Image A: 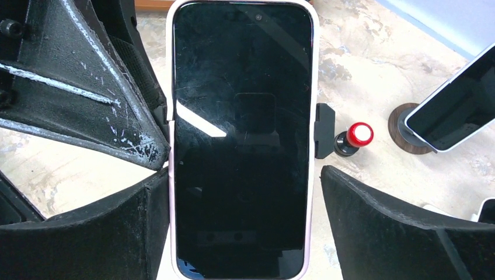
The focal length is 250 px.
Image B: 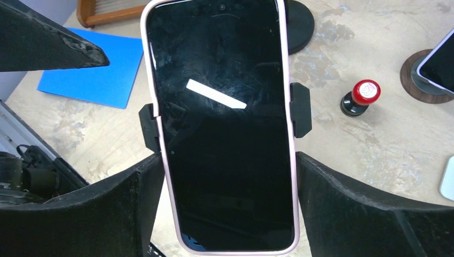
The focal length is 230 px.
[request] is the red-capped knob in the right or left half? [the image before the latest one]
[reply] right
